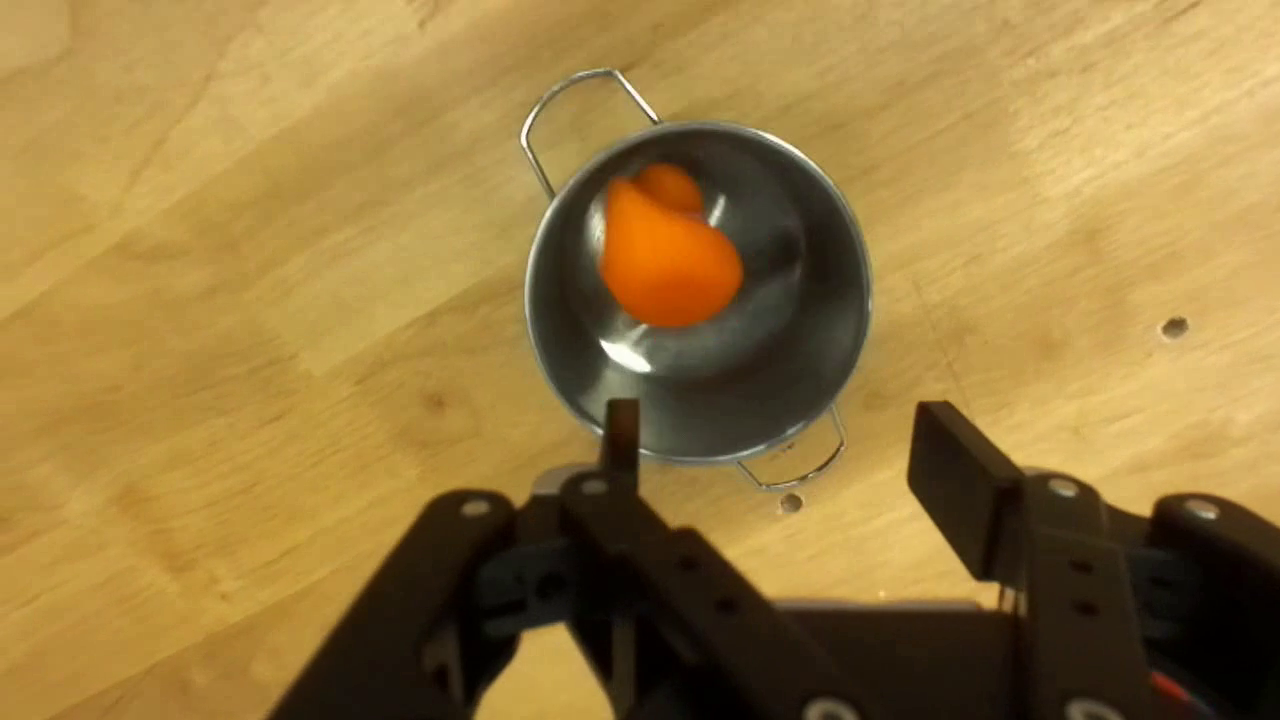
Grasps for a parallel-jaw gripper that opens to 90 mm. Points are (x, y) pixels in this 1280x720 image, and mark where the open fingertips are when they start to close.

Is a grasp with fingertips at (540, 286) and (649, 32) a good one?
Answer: No

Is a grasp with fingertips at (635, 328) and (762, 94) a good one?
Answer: Yes

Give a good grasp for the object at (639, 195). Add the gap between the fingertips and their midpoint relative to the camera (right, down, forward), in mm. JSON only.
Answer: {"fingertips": [[651, 336], [781, 105]], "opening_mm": 90, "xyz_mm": [24, -47, 251]}

